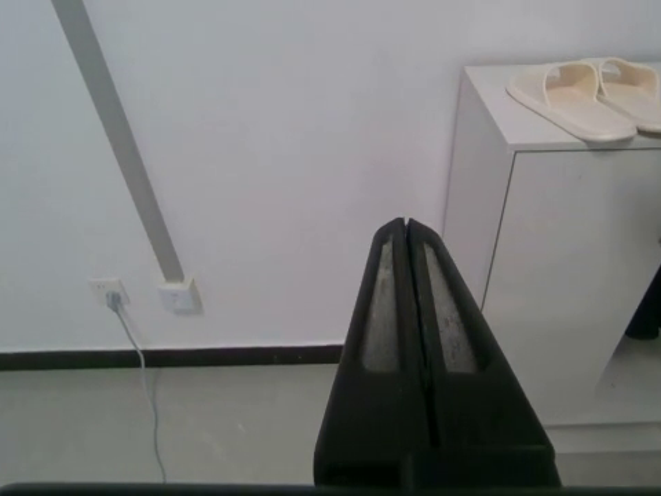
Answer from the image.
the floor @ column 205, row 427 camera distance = 92.4 cm
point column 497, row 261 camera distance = 51.1 cm
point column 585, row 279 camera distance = 53.2 cm
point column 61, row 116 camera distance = 67.1 cm
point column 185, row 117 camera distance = 67.2 cm
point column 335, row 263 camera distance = 83.9 cm
